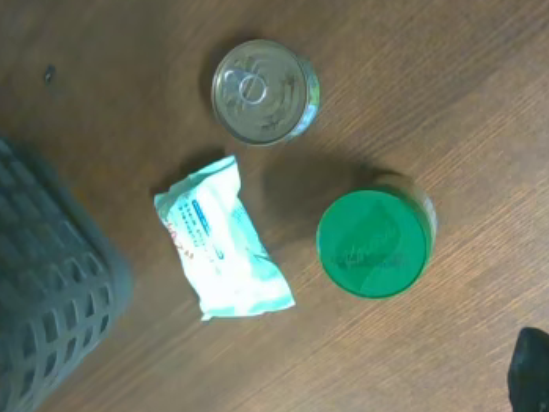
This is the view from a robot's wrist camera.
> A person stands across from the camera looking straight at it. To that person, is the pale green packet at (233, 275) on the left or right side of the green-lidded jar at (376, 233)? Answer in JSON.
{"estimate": "right"}
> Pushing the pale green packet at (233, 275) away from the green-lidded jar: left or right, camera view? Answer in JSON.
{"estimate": "left"}
